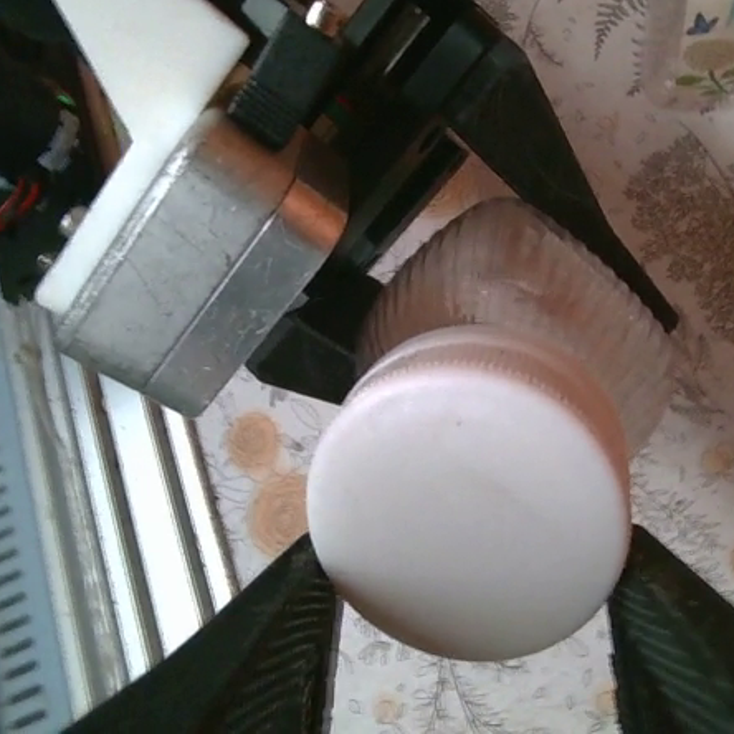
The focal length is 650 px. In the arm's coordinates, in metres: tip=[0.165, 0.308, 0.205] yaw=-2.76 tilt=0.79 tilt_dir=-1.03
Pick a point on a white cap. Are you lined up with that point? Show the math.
White cap: at (463, 511)
Going straight down, the gripper lands at: (470, 558)
Error right in the picture ~ 0.002 m
Error up in the picture ~ 0.006 m
Picture right, in the arm's axes = (cos(yaw), sin(yaw)) = (cos(-2.76), sin(-2.76)) = (-0.928, -0.372)
Picture up, in the arm's axes = (-sin(yaw), cos(yaw)) = (0.372, -0.928)
Move = error right * picture right + error up * picture up = 0.002 * (-0.928, -0.372) + 0.006 * (0.372, -0.928) = (0.000, -0.006) m
Goal = tip + move = (0.165, 0.308) + (0.000, -0.006) = (0.165, 0.302) m
Distance to move = sqrt(0.000**2 + (-0.006)**2) = 0.006 m
Lined up (within 0.02 m)? 0.006 < 0.02, so yes
